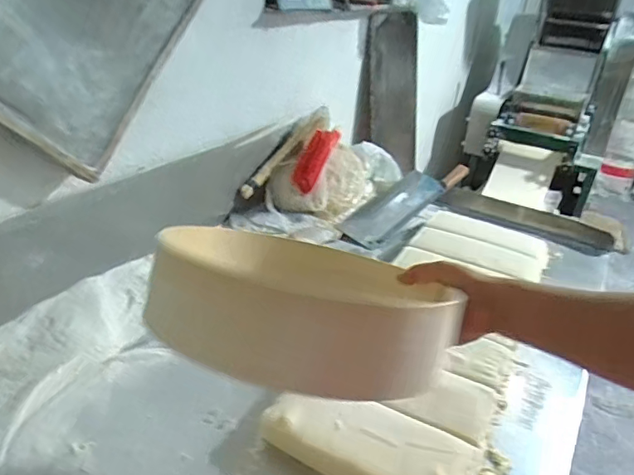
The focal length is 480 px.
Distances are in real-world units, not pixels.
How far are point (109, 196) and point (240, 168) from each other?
31.8 centimetres

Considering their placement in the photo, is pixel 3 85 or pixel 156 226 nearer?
pixel 3 85

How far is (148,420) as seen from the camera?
2.098ft

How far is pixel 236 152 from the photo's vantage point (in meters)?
1.059

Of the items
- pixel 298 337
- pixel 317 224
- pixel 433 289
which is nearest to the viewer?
pixel 298 337

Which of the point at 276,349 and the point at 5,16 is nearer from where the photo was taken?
the point at 276,349

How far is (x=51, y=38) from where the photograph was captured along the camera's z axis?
630 mm

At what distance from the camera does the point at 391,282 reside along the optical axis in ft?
1.921

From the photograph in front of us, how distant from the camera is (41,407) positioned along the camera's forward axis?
2.134ft

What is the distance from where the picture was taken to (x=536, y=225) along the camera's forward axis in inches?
44.88

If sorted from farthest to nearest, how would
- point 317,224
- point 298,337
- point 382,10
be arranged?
point 382,10 → point 317,224 → point 298,337

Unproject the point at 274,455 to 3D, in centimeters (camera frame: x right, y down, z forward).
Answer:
(-5.4, 27.3, 60.3)

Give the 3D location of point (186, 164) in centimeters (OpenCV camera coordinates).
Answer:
(-26.8, -15.0, 98.6)

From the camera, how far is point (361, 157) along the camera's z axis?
1.253m

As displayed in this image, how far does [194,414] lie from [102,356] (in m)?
0.179

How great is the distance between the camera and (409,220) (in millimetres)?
1156

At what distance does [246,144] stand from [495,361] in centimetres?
67.8

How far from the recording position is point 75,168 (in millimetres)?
698

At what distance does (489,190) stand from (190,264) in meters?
1.871

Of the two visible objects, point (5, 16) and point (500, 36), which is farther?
point (500, 36)

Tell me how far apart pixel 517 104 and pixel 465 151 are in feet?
0.934

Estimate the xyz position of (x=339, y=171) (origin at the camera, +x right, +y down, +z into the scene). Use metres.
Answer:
(0.056, -0.163, 1.180)

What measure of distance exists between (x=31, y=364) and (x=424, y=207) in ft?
2.857
